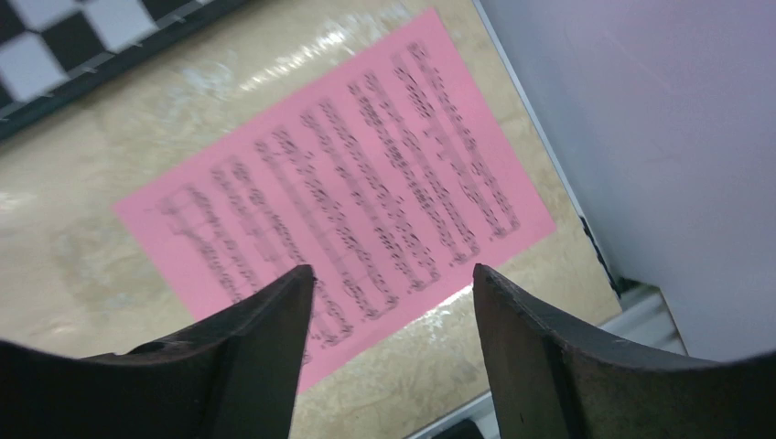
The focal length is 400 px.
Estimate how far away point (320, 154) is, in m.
0.321
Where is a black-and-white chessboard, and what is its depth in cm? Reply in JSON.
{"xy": [73, 41], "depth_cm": 27.8}
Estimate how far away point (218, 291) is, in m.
0.324
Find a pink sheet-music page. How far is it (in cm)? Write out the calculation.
Pixel: (367, 185)
Edge pixels: (189, 310), (494, 119)
Size in the image = √((494 − 189)² + (310 − 119)²) = 360 px
Real size ≈ 29.7 cm
Depth = focal length × real size ÷ size in the image = 400 × 29.7 ÷ 360 = 33.0 cm
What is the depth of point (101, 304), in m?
0.316
